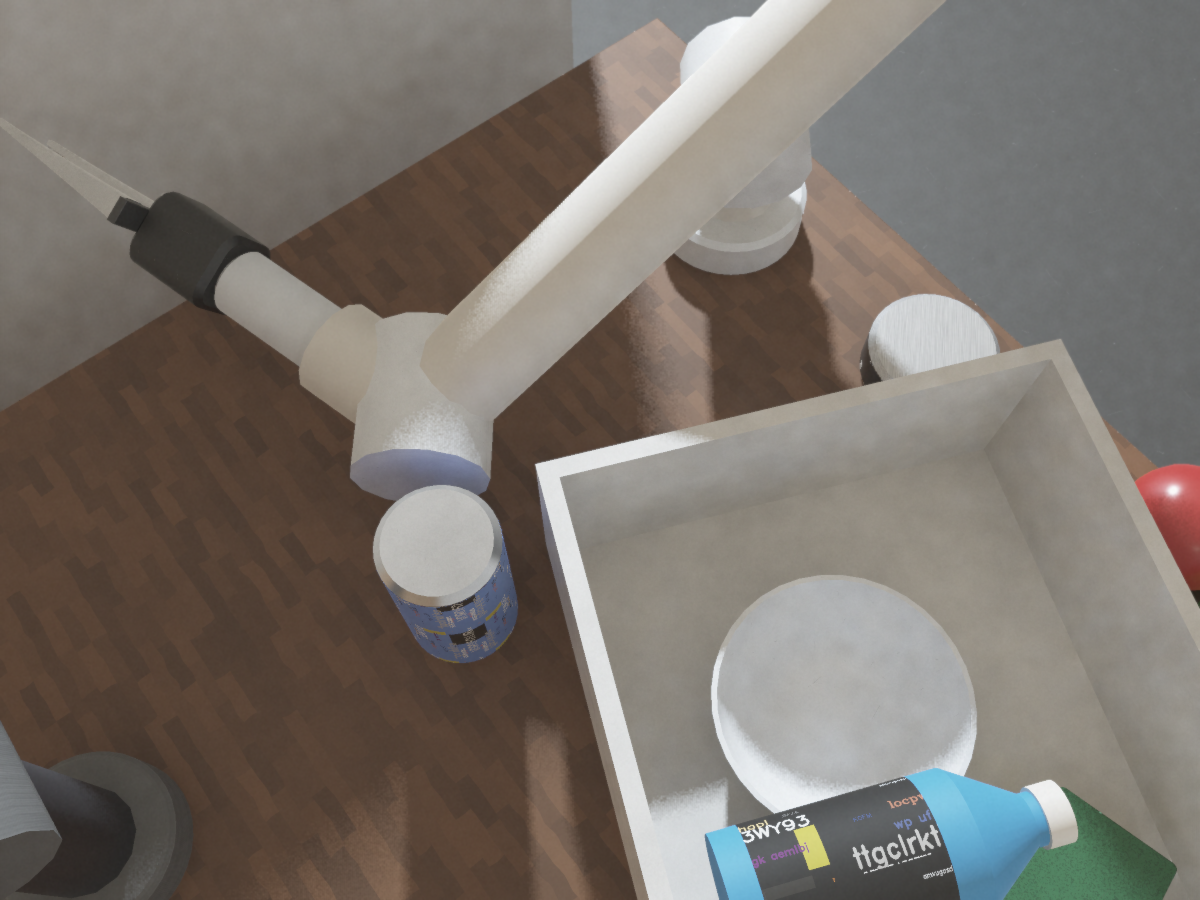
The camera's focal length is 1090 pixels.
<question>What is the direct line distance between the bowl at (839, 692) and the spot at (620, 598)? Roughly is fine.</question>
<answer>The 3D distance between the bowl at (839, 692) and the spot at (620, 598) comes to 14 cm.</answer>
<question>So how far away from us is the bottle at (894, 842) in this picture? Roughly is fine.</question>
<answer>Along the camera's viewing axis, the bottle at (894, 842) is 50 cm out.</answer>
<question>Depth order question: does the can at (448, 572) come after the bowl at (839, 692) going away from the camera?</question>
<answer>no</answer>
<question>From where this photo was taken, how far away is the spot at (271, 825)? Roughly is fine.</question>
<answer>Relative to the camera, the spot at (271, 825) sits at a depth of 61 cm.</answer>
